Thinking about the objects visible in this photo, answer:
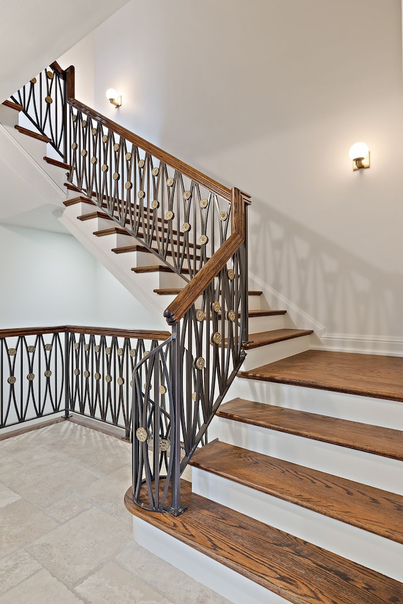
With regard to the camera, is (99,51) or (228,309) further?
(99,51)

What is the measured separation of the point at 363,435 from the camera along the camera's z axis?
1.64 meters

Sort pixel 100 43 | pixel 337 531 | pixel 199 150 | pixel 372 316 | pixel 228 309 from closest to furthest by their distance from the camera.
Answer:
pixel 337 531
pixel 228 309
pixel 372 316
pixel 199 150
pixel 100 43

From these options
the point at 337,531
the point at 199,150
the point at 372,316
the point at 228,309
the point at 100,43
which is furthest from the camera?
the point at 100,43

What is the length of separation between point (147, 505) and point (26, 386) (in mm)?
3440

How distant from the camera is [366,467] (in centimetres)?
153

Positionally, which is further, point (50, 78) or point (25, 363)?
point (25, 363)

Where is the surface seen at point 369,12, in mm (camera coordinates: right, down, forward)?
(1411, -2428, 2943)

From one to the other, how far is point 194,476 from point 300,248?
2386 millimetres

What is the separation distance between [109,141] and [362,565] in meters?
3.40

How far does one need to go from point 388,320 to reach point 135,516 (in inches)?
97.0

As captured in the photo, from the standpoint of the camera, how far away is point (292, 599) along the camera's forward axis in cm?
117

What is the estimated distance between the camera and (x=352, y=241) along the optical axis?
3135mm

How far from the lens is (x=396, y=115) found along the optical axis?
2875 millimetres

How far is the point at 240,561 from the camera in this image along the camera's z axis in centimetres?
131

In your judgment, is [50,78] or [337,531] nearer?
[337,531]

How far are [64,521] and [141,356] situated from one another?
135 centimetres

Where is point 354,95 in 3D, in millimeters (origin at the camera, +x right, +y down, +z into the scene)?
(1330, -1801, 3061)

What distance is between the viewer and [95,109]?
511 cm

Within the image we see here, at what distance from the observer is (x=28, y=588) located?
4.73 ft

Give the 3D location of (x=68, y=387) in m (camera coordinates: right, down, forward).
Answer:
(-1.36, 0.88, 3.60)

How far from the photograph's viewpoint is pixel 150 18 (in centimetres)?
439

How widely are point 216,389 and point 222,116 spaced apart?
3.00m
